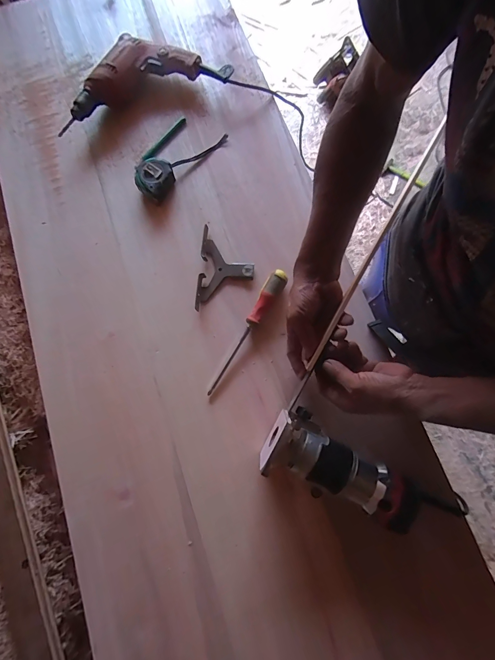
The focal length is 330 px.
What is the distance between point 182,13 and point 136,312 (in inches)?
26.50

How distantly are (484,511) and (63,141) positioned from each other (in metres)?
1.599

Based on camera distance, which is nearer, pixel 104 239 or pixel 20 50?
pixel 104 239

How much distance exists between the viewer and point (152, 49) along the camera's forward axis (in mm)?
639

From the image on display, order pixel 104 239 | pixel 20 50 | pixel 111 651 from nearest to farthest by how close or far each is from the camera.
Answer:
pixel 111 651, pixel 104 239, pixel 20 50

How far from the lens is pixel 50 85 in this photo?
2.232 feet

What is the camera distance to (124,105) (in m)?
0.646

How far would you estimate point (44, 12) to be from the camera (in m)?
0.726

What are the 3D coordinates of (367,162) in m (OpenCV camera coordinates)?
(0.152, -0.212, 0.414)

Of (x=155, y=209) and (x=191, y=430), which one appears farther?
(x=155, y=209)

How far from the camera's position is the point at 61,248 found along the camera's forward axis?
58.7cm

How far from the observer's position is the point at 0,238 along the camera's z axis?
0.641m

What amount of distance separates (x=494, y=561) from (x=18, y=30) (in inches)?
77.88

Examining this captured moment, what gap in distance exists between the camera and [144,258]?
59.4 cm

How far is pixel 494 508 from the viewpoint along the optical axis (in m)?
1.106

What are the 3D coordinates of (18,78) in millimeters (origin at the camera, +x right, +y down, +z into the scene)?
(-480, -526, 685)

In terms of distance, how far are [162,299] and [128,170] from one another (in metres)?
0.271

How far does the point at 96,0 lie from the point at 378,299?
35.66 inches

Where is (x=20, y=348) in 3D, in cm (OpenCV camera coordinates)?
(-41.0, 3.4, 59.0)

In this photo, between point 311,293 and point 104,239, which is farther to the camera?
point 104,239

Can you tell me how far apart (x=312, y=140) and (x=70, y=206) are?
1.302 meters

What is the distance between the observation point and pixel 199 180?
62.8 cm

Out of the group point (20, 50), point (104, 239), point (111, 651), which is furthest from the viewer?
point (20, 50)
